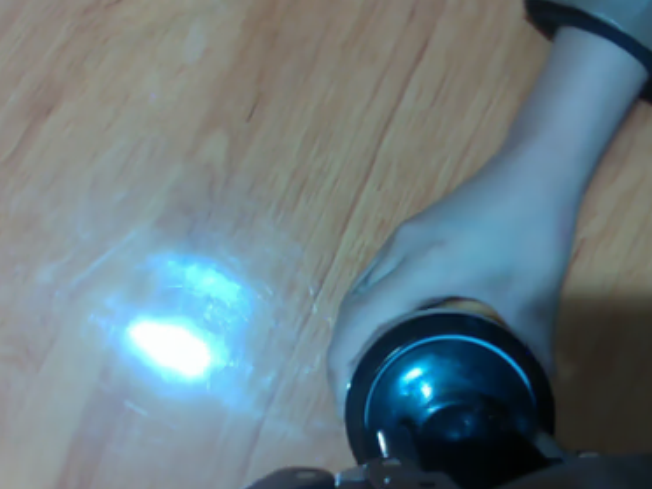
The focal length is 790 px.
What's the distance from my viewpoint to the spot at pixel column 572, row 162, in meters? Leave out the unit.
0.319
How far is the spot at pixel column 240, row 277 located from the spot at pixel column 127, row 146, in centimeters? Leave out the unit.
8.1
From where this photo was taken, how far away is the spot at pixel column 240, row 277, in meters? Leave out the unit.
0.363
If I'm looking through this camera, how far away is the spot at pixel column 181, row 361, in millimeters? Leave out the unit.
359
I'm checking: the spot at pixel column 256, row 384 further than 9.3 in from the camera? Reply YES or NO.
YES
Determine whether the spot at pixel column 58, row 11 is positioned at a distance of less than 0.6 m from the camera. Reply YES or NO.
YES
